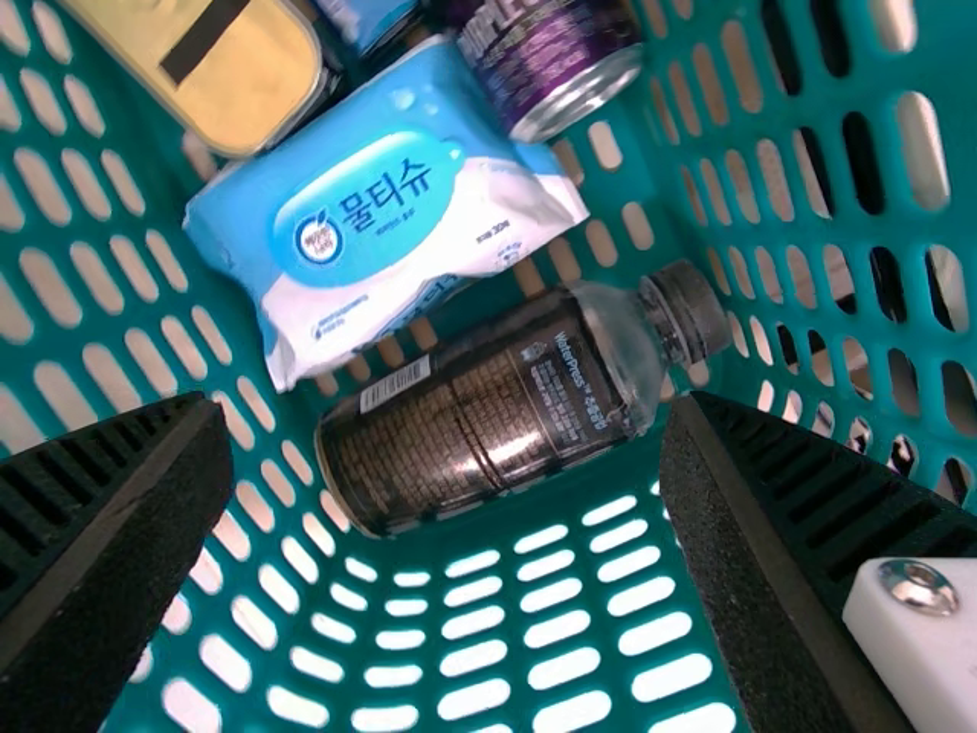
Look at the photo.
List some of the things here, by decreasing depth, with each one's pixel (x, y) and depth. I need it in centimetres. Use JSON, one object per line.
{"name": "blue package", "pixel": [345, 232], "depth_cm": 22.6}
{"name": "black plastic bottle", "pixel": [574, 373], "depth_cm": 21.2}
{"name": "yellow rectangular can", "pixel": [237, 74], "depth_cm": 20.9}
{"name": "purple can", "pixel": [544, 66], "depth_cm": 19.3}
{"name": "green plastic basket", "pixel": [817, 156], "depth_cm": 15.5}

